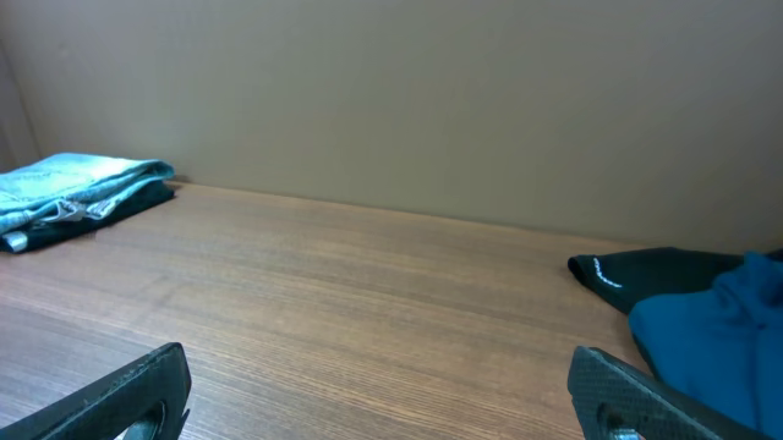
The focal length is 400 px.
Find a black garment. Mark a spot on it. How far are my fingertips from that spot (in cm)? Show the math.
Where the fingertips would meet: at (386, 364), depth: about 9.5 cm
Black garment: at (631, 275), depth: about 46.7 cm
Ahead = object depth - fingertip depth = 46.7 - 9.5 = 37.2 cm
Right of the fingertips: about 28.9 cm
Down from the fingertips: about 3.3 cm
Straight-line distance = sqrt(ahead^2 + right^2 + down^2) = sqrt(37.2^2 + 28.9^2 + 3.3^2) = 47.2 cm
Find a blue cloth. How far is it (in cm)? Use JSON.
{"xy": [707, 334], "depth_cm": 36.5}
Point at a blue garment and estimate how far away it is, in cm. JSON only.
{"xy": [71, 187], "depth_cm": 64.0}
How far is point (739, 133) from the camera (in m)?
0.474
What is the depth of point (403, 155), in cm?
62.1
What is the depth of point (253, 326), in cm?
39.6
